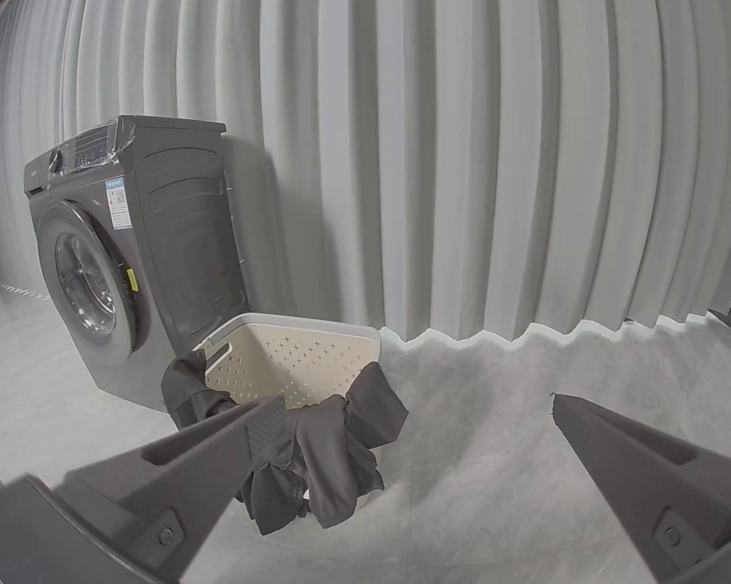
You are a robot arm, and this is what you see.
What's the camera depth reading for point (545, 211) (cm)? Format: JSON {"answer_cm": 81.0}
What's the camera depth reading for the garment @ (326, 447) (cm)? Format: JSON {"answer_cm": 38.6}
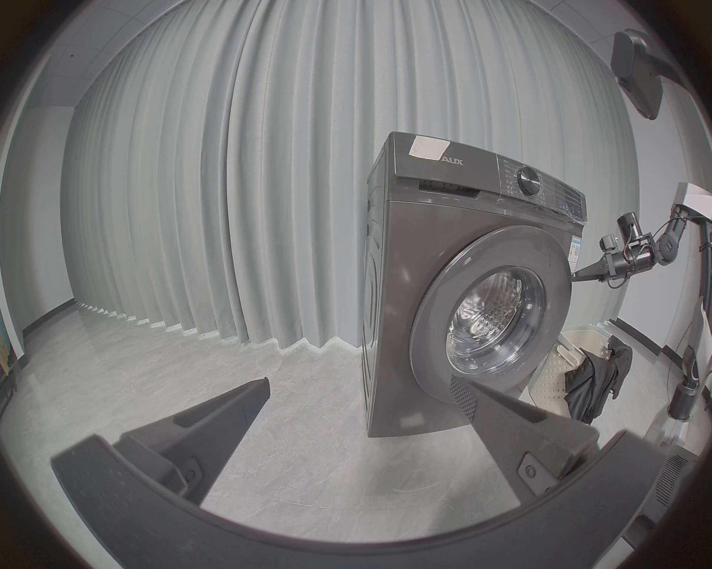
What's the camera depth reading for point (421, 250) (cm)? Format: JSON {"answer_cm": 33.8}
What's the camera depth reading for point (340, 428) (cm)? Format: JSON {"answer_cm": 59.4}
